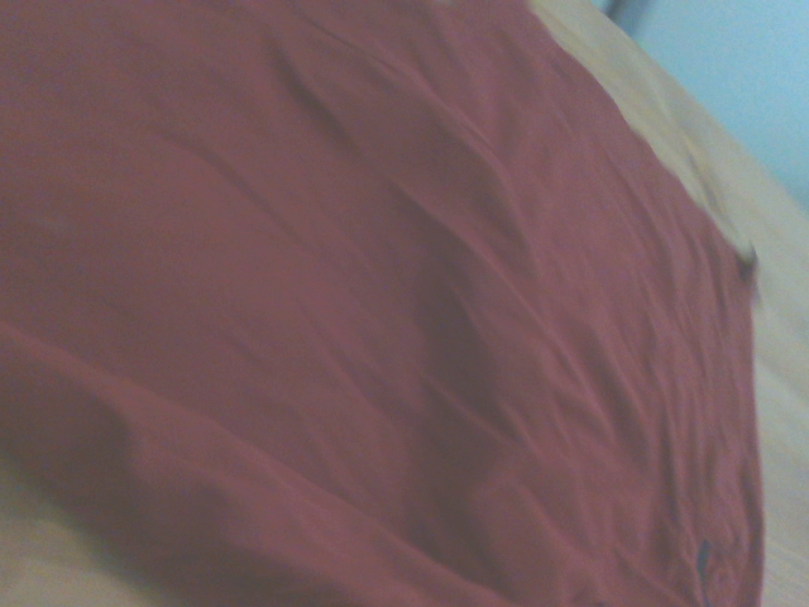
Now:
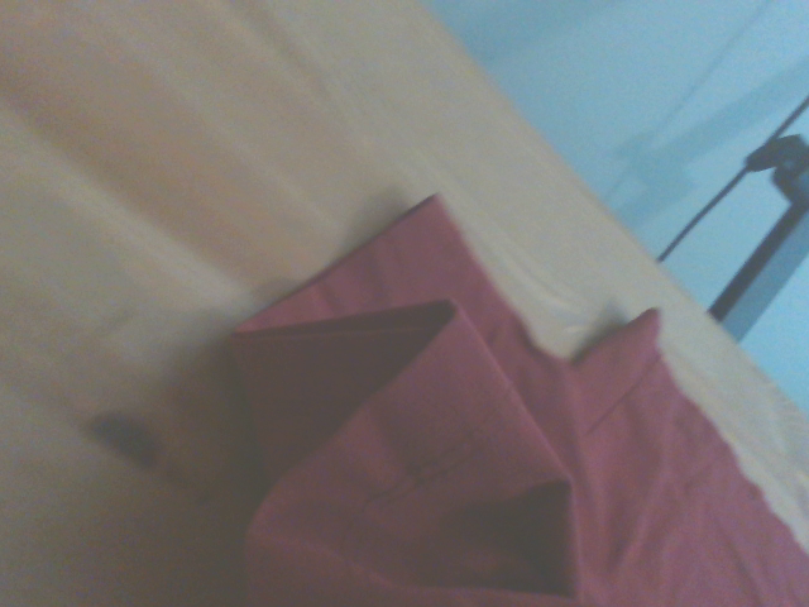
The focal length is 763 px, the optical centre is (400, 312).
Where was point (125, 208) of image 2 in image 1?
out of view
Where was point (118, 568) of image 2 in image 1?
[64, 64]
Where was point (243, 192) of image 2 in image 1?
out of view
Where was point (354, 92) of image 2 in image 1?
out of view
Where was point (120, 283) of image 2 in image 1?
out of view
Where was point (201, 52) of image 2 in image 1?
out of view
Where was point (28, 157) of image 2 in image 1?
out of view
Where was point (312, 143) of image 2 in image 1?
out of view
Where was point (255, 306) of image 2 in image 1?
out of view
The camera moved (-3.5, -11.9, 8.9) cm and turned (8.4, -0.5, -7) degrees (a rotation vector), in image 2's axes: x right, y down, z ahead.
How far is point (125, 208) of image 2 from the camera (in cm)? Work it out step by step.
In image 1: out of view, so can't triangulate
Estimated depth ≈ 21.5 cm
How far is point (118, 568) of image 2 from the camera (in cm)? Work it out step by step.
In image 1: (64, 64)
Lens distortion: small
With the camera's turn undone = (64, 64) rotated by (-8.4, 0.5, 7) degrees = (109, 147)
Disparity in y = 147 - 568 = -421 px
Pixels from centre = 147 - 312 = -165 px
Depth = (focal length · move down - pixels from centre · move ahead) / disparity = (763 · (-11.9) - (-165) · 8.9) / (-421) = (-9079.7 - (-1468.5)) / (-421) = -7611.2 / (-421) = 18.1 cm
